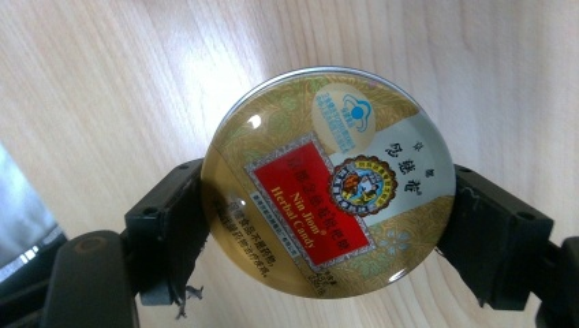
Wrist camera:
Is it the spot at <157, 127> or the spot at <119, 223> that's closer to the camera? The spot at <157, 127>
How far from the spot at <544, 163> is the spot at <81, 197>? Roughly 26.5 centimetres
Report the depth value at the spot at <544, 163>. Roughly 15.5 centimetres
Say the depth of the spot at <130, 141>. Roughly 16.5 centimetres
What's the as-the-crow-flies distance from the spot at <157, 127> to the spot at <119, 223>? Roughly 7.3 centimetres
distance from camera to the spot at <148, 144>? Roughly 16.5 centimetres
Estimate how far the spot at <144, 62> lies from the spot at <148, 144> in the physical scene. Roughly 4.4 centimetres
